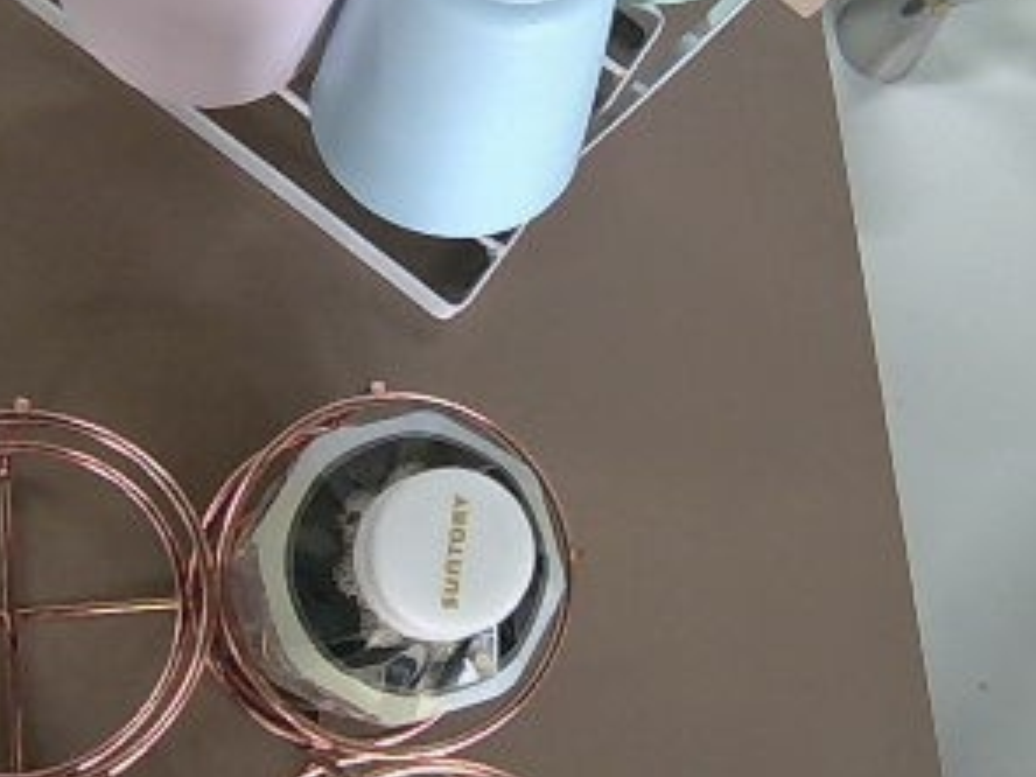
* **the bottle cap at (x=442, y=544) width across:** 40 mm
